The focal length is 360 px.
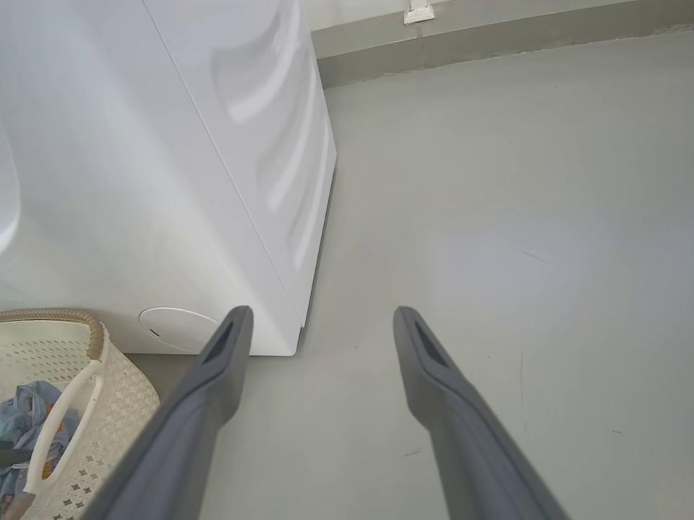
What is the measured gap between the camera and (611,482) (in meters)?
0.259

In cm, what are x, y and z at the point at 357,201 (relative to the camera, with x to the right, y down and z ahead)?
(1.6, -9.0, 54.7)

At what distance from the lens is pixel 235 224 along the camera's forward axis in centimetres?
26.2

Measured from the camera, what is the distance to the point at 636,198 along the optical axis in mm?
439

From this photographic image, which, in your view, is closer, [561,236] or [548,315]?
[548,315]

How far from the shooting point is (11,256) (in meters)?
0.269

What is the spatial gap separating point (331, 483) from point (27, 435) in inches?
12.75

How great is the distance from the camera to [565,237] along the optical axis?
421 mm

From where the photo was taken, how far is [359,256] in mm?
467

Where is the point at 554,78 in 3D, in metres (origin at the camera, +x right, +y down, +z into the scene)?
(0.377, -0.332, 0.669)

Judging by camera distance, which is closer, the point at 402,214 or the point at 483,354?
the point at 483,354

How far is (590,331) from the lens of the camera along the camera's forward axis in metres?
0.342

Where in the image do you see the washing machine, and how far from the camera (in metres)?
[138,145], 0.180 metres

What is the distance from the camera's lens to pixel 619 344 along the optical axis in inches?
12.91

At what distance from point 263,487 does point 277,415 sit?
6.2cm

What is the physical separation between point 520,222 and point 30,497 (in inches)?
21.00

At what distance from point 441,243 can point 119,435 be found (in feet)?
1.322

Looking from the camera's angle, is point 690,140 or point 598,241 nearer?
point 598,241
